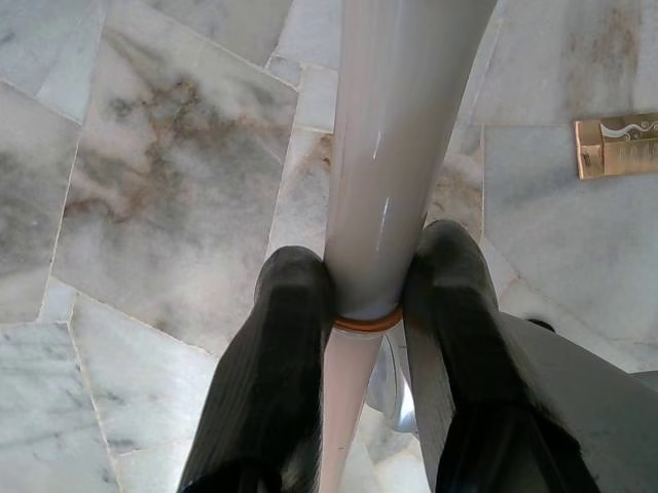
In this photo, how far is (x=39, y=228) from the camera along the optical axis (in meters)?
0.65

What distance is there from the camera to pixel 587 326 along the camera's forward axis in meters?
0.66

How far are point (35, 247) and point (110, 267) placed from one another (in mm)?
121

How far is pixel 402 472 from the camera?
0.66 meters

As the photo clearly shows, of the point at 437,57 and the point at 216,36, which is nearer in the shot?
the point at 437,57

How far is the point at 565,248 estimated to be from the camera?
65.6cm

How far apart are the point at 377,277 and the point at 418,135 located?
0.03 metres

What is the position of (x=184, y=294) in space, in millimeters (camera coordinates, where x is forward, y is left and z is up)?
(651, 229, -79)

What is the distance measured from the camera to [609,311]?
0.66 meters

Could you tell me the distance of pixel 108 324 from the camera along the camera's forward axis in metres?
0.65

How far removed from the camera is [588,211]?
2.154ft

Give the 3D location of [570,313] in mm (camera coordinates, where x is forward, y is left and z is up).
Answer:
(656, -377, -111)

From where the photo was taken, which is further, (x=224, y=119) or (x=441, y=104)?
(x=224, y=119)

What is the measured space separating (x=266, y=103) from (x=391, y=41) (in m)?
0.62

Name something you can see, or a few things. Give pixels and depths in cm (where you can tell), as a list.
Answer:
- pale grey pole (397, 144): 7.2 cm
- orange ring (368, 325)

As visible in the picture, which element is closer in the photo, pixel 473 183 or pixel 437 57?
pixel 437 57

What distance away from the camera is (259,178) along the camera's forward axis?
64.8 cm

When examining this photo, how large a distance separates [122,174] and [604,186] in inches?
29.77
